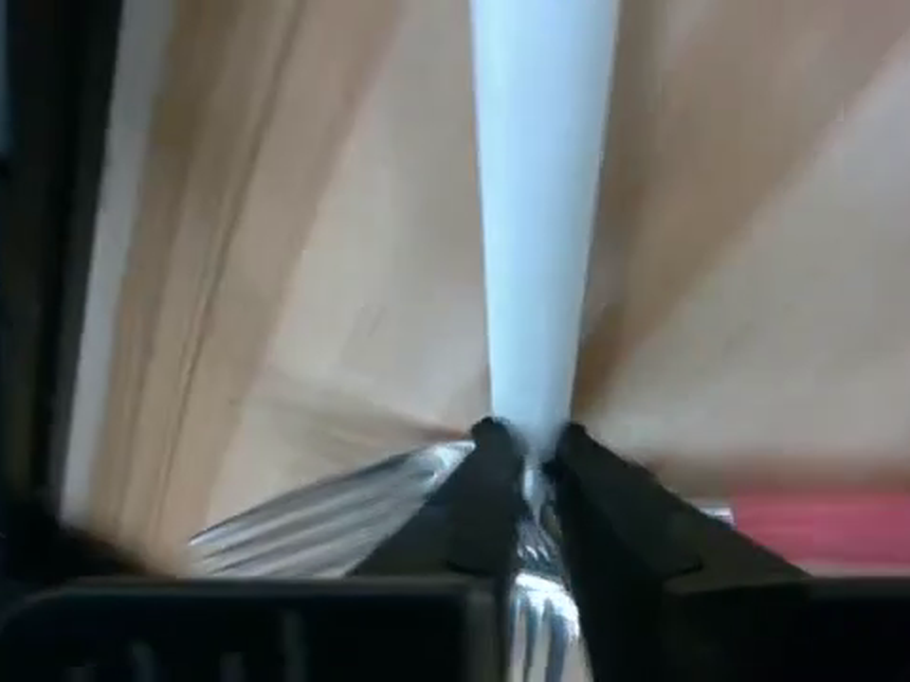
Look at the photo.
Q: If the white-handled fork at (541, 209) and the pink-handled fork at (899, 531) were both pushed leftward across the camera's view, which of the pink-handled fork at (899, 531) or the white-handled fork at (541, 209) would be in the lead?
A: the white-handled fork
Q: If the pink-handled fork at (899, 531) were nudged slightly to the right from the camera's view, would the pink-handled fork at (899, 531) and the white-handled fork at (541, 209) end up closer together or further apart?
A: further apart
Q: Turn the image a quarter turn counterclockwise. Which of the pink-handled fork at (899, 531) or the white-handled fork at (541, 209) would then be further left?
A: the white-handled fork
